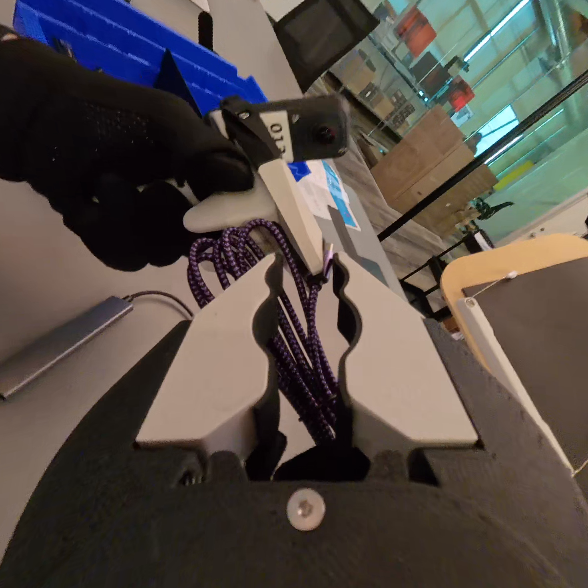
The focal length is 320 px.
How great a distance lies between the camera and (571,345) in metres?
0.376

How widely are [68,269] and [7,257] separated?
3.9 cm

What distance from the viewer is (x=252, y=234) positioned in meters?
0.176

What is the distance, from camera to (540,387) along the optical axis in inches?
13.93

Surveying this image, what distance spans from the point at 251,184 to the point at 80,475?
14.0 centimetres

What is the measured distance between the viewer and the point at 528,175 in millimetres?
4079

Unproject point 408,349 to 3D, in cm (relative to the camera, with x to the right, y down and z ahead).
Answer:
(3.0, 1.4, 8.3)

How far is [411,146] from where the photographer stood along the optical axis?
332.8cm

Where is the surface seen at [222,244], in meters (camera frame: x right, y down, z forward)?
(-0.032, -0.023, 0.150)

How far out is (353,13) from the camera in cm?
134.5

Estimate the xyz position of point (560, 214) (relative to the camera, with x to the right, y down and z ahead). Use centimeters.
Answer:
(289.5, -86.6, 330.8)

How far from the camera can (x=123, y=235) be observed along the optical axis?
0.189 meters

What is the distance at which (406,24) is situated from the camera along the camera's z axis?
4.372 metres

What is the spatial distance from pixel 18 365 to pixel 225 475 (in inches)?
9.34

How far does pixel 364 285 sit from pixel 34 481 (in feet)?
0.784

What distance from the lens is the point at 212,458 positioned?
0.204 ft

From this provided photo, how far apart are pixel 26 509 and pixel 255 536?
4.0 cm
